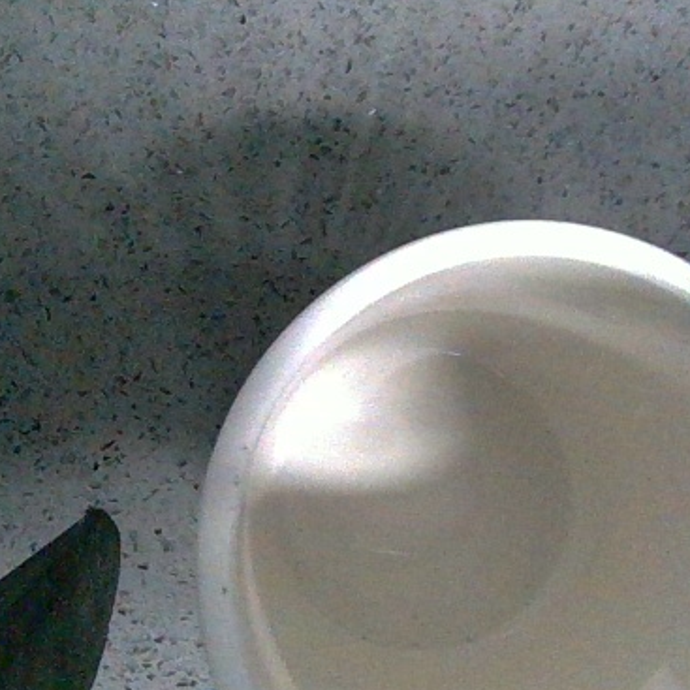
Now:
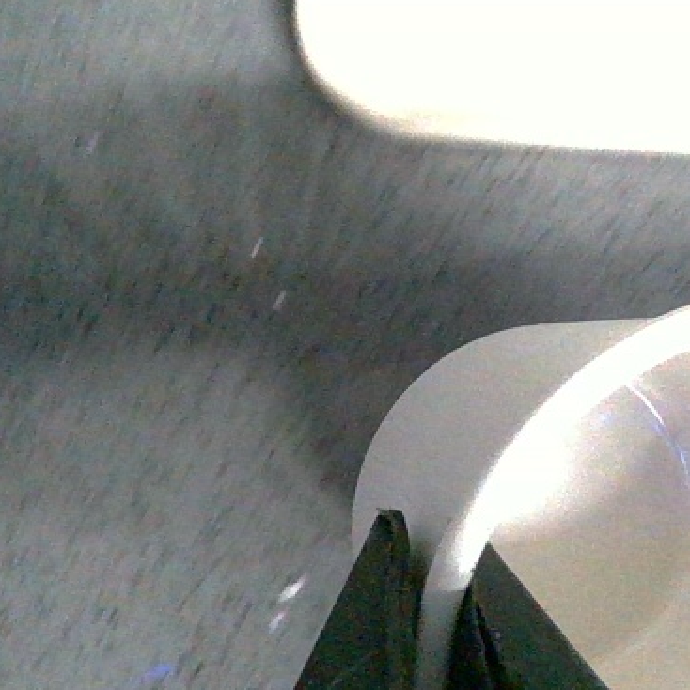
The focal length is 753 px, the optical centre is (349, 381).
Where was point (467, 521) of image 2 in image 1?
moved
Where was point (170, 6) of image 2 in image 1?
out of view
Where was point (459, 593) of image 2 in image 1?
on the gripper
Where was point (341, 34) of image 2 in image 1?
out of view
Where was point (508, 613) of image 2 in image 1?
on the gripper
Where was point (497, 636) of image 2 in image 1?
on the gripper
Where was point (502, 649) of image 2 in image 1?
on the gripper
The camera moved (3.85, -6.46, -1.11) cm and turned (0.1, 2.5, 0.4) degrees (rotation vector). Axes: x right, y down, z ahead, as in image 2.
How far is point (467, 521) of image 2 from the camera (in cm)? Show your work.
In image 1: it moved, so can't triangulate
Depth ≈ 8.0 cm
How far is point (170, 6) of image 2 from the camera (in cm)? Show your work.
In image 1: out of view, so can't triangulate
Depth ≈ 20.2 cm
